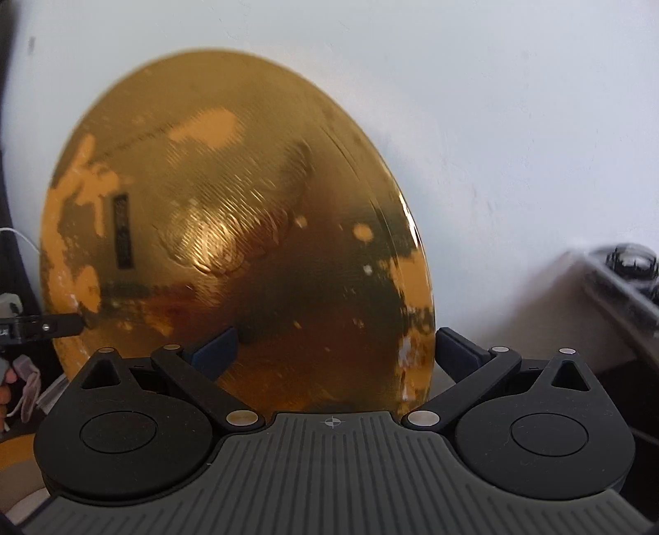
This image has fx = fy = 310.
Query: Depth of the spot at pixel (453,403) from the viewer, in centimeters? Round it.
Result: About 6 centimeters.
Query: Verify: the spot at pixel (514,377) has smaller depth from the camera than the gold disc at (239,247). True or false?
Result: True.
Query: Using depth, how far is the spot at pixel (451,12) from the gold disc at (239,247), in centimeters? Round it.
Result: About 21 centimeters.
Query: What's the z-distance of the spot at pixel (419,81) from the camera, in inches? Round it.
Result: About 7 inches.
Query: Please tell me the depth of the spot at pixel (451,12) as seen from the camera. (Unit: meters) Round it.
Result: About 0.15 meters.
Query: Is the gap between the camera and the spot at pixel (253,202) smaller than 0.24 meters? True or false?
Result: True.
